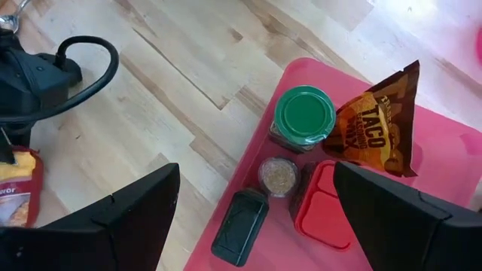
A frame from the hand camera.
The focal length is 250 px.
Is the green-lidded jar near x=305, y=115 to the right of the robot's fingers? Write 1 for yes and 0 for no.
1
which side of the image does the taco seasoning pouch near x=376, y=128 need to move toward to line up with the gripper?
left
